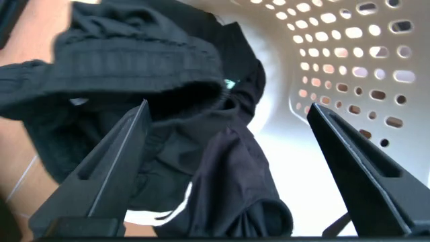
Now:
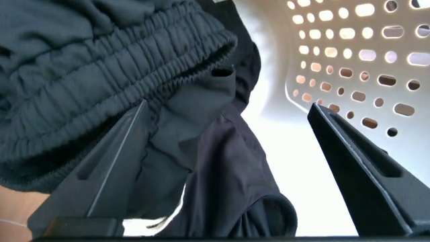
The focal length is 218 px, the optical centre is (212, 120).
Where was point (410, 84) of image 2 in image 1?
[397, 98]
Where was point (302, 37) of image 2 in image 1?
[303, 54]
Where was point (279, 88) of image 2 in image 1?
[283, 101]
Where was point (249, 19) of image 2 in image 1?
[254, 38]
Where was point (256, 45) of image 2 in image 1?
[261, 62]
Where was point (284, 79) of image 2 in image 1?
[288, 93]
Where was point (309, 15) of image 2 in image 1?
[307, 35]
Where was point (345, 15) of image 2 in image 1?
[338, 37]
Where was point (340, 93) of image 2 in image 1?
[338, 106]
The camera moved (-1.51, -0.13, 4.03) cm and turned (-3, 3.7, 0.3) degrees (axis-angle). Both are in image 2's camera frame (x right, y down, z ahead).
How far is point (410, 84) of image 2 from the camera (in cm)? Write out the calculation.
In image 1: (397, 98)
Lens distortion: small
Without the rotation = (397, 98) rotated by (3, -3.7, -0.3) degrees = (375, 87)
Shift in x = 375 - 410 = -35 px
Pixels from centre = 375 - 212 = 163 px
Depth = (focal length × move right - pixels from centre × move ahead) / shift = (218 × (-1.51) - 163 × 4.03) / (-35) = (-329.18 - 656.89) / (-35) = -986.07 / (-35) = 28.2 cm
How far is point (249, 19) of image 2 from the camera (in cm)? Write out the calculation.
In image 1: (254, 38)
Lens distortion: small
Without the rotation = (254, 38) rotated by (3, -3.7, -0.3) degrees = (240, 25)
Shift in x = 240 - 249 = -9 px, too small to triangulate
Depth ≈ 46.8 cm
